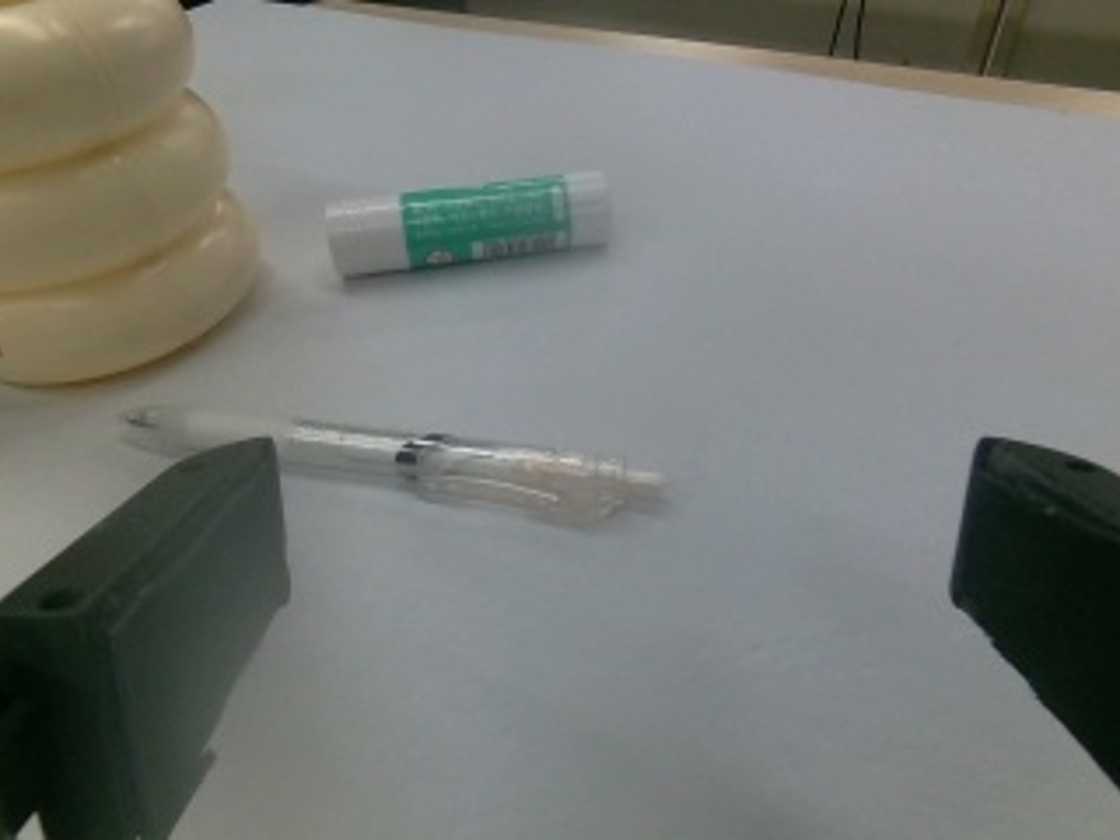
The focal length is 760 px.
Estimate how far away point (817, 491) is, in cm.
17.9
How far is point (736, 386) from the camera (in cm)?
20.9
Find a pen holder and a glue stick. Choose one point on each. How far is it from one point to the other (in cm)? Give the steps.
Pen holder: pixel (22, 141), depth ≈ 18.1 cm
Glue stick: pixel (428, 229), depth ≈ 25.4 cm
Difference across the image ≈ 8.6 cm
Depth difference = 25.4 - 18.1 = 7.3 cm
Straight-line distance = √(difference across the image² + depth difference²) = √(8.6² + 7.3²) = 11.3 cm
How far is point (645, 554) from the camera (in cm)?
16.9
